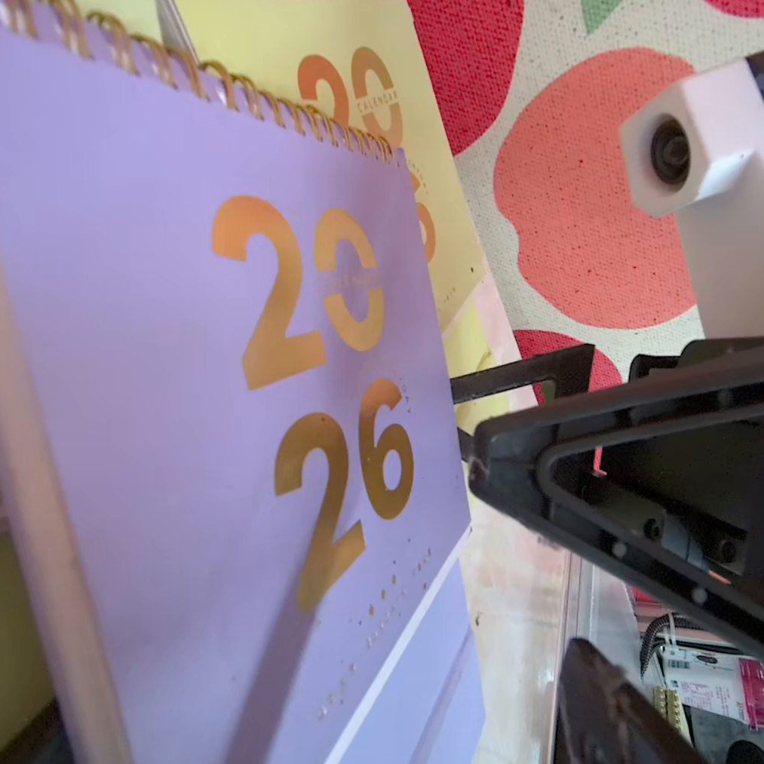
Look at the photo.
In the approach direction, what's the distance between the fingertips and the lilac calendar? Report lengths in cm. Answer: 2.7 cm
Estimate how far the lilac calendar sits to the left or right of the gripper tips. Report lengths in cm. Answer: 2.3 cm left
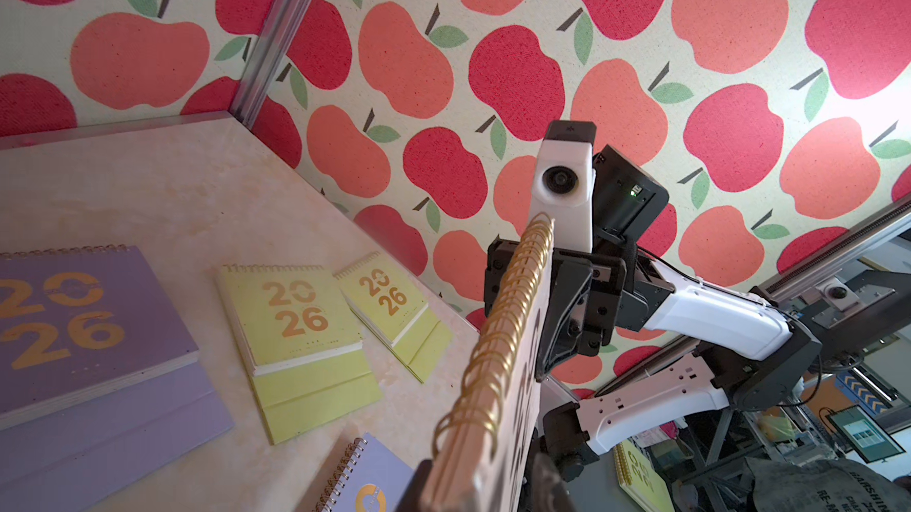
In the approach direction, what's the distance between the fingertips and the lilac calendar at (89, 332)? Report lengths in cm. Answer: 18.5 cm
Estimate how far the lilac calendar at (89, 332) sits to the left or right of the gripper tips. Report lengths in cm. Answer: 33.9 cm left
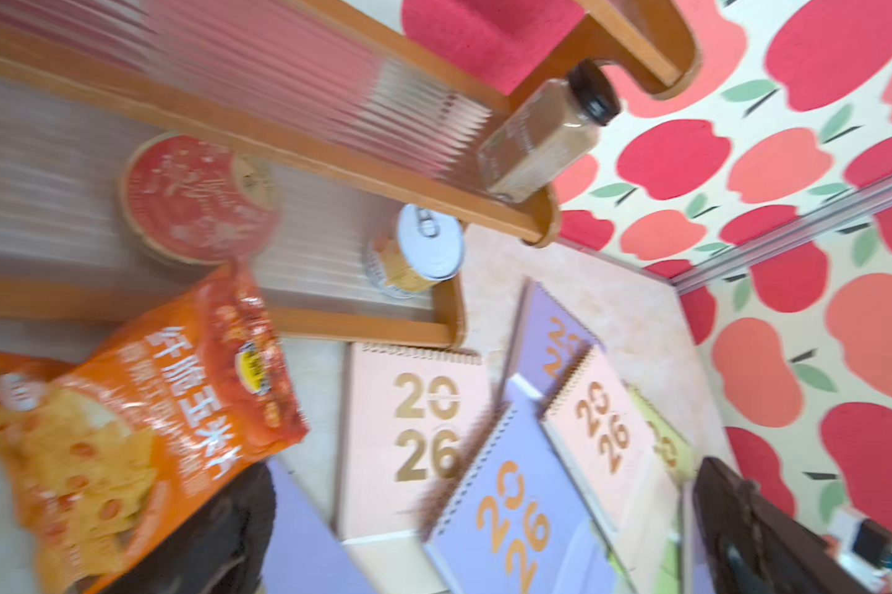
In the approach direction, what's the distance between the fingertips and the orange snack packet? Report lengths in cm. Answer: 8.3 cm
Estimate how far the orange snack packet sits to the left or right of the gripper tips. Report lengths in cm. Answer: 18.0 cm left
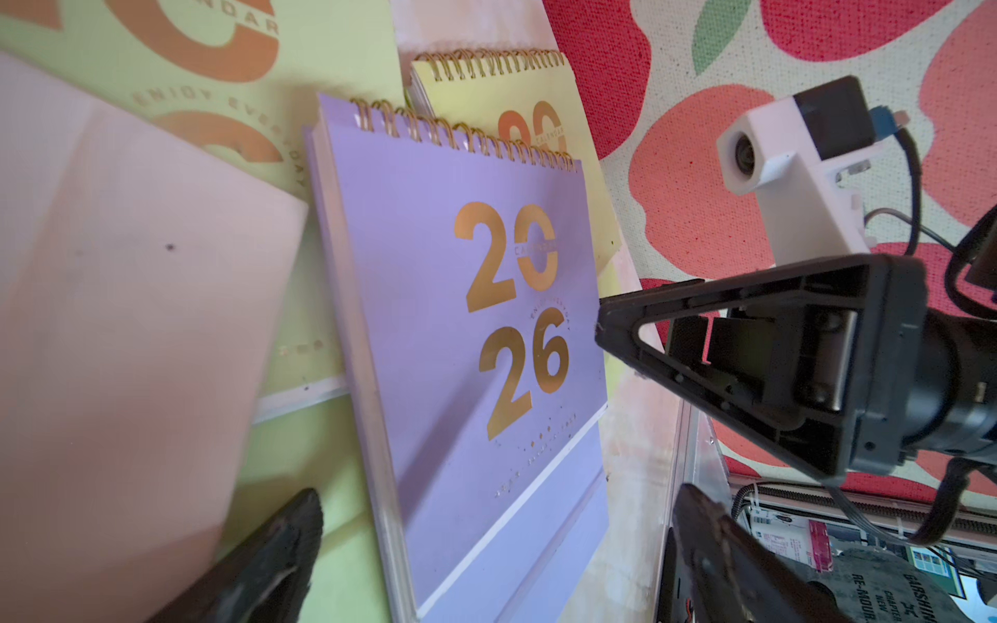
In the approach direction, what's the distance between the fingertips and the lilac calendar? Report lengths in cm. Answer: 5.5 cm
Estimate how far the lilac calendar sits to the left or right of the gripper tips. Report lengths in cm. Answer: 1.3 cm left
